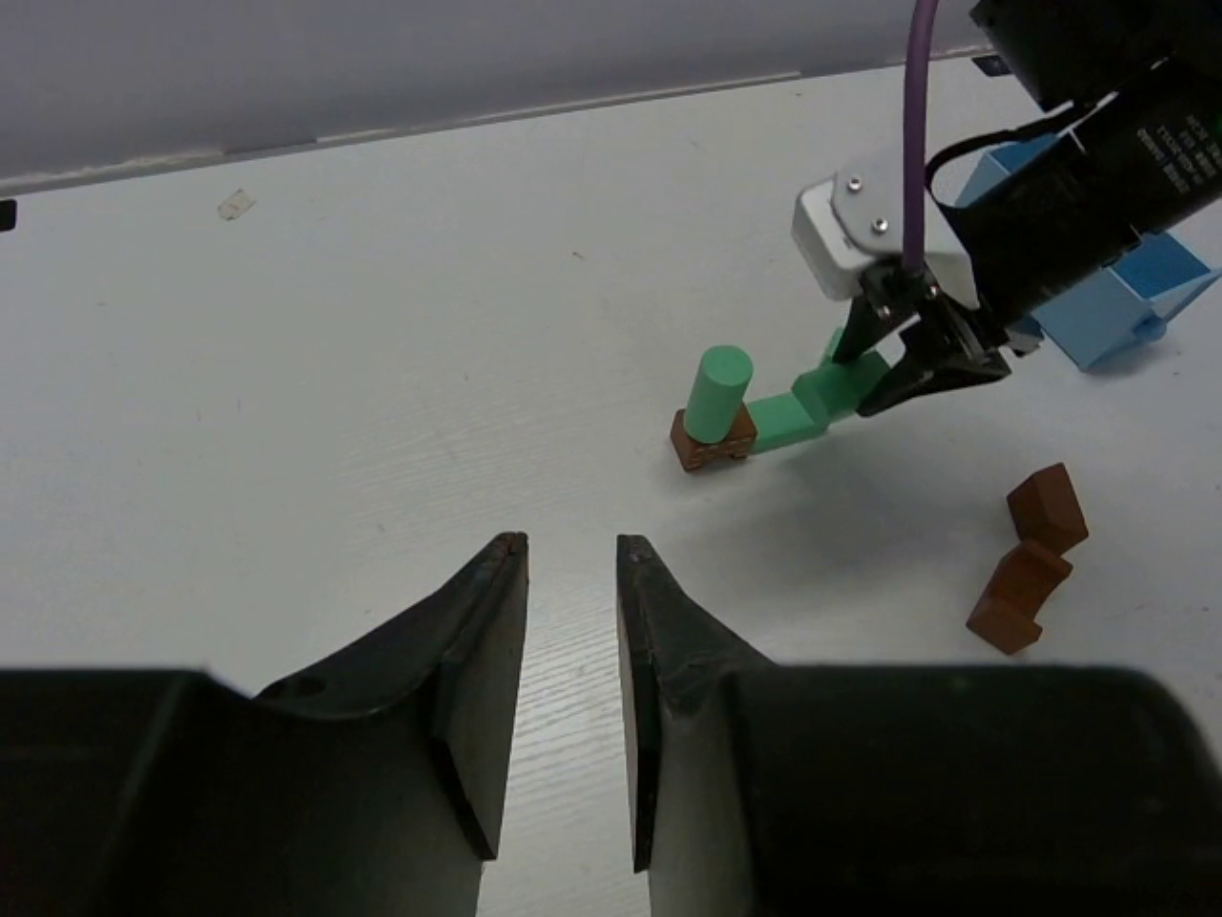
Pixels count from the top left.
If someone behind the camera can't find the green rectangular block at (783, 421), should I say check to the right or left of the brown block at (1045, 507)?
left

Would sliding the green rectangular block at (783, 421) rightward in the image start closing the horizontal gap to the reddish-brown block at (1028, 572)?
yes

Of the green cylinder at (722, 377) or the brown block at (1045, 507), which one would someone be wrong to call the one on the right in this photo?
the green cylinder

